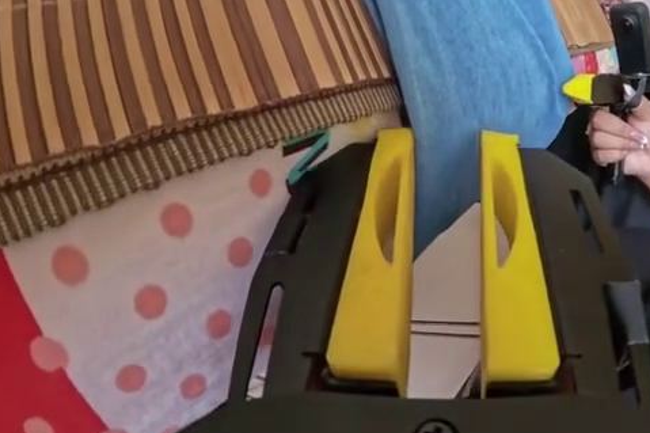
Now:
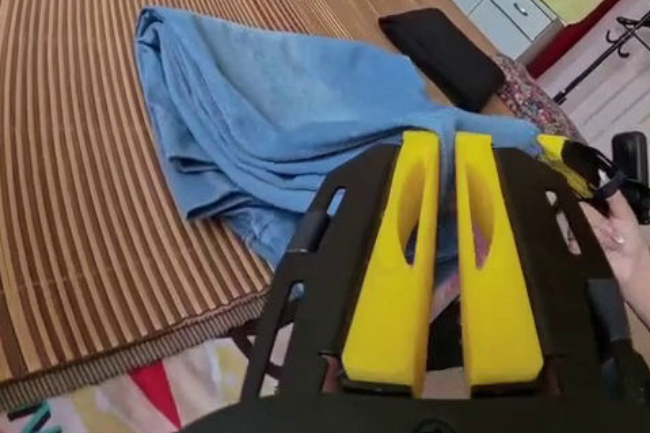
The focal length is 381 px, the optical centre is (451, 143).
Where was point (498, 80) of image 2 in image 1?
out of view
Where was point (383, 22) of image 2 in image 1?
out of view
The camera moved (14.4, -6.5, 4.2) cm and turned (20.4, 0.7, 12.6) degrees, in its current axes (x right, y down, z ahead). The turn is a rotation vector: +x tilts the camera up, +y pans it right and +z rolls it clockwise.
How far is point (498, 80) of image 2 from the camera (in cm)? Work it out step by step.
Match in image 1: out of view, so can't triangulate
Depth ≈ 94.9 cm
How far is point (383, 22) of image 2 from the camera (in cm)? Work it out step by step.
Match in image 1: out of view, so can't triangulate
Depth ≈ 76.1 cm
